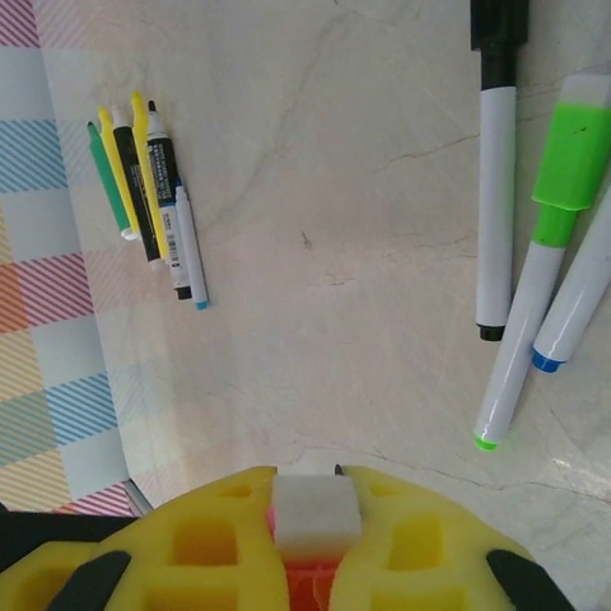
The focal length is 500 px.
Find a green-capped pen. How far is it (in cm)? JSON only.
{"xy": [587, 117], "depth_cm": 11.5}
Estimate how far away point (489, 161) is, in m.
0.141
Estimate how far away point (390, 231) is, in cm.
18.9
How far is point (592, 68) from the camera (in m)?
0.122
